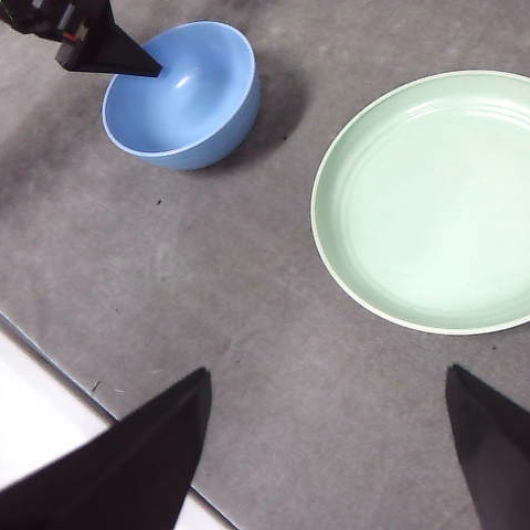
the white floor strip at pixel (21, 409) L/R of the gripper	left
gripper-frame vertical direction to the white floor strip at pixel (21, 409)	down
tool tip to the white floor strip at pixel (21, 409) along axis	21.3 centimeters
